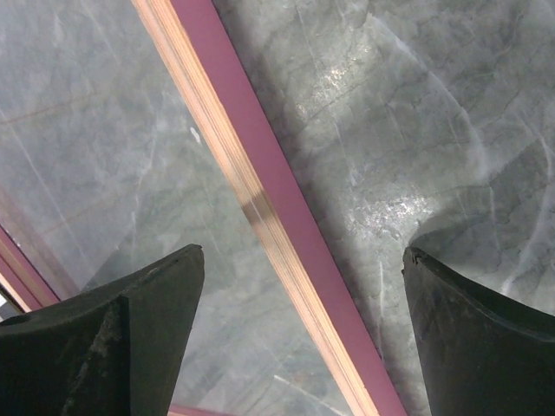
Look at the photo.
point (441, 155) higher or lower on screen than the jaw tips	Higher.
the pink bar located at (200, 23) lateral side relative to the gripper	Left.
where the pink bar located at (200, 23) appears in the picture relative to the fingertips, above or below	Above.
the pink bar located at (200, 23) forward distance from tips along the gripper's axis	1.7 in.
